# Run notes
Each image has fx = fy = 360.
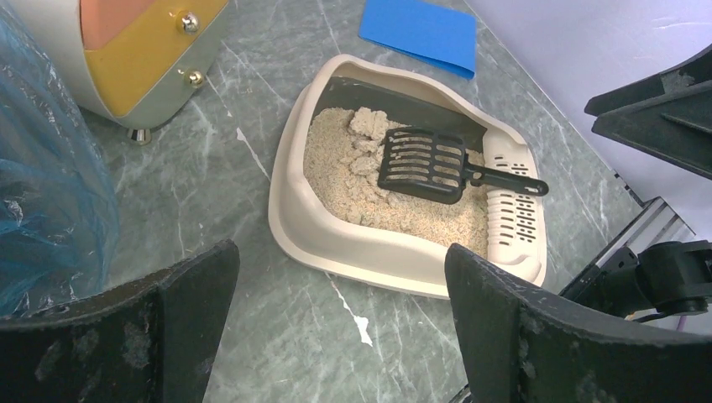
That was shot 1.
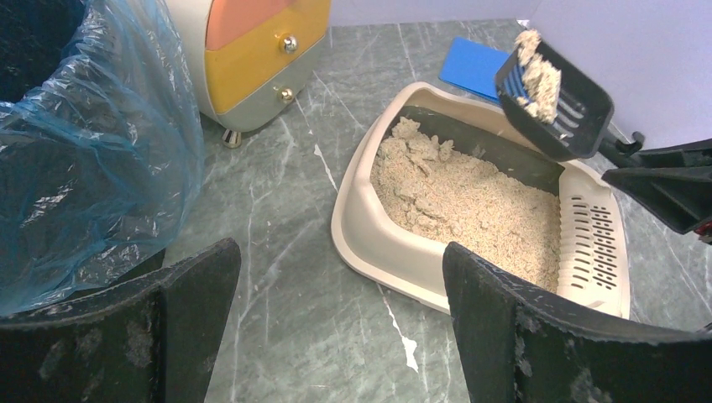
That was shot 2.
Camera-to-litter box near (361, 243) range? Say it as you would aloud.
thirty-nine centimetres

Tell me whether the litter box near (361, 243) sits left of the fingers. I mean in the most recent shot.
no

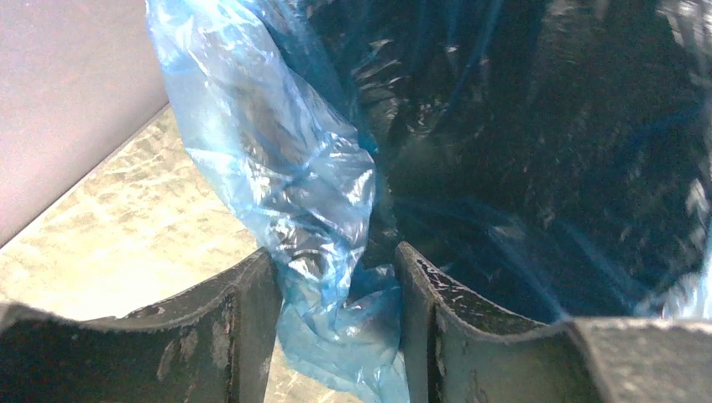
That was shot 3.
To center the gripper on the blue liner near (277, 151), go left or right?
left

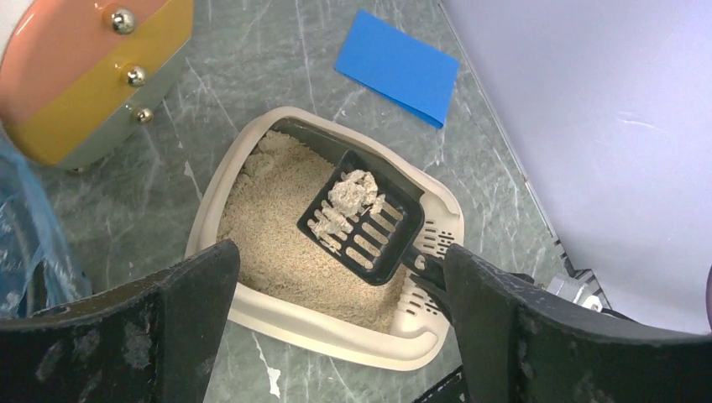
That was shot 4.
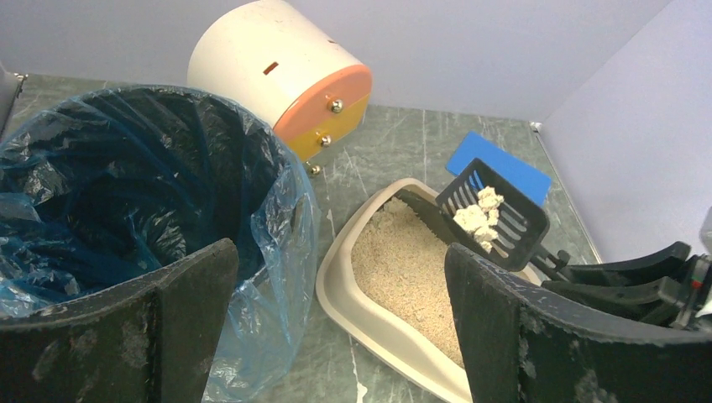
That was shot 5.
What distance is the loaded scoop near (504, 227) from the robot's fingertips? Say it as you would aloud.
thirty-two centimetres

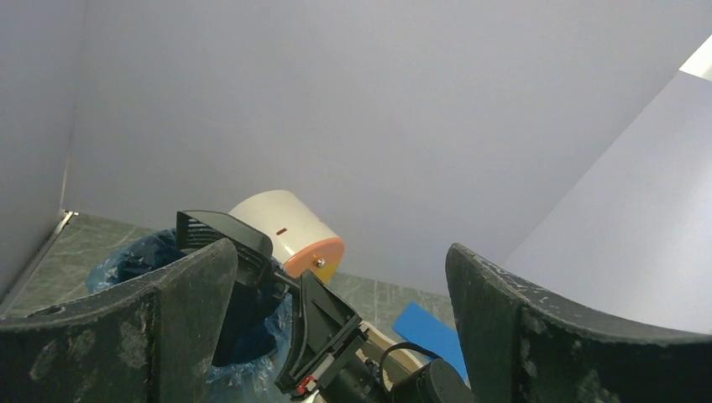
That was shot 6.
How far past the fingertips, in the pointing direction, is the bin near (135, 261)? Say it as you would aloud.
fifteen centimetres

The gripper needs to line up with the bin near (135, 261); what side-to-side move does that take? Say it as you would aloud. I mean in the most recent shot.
twenty-seven centimetres to the left

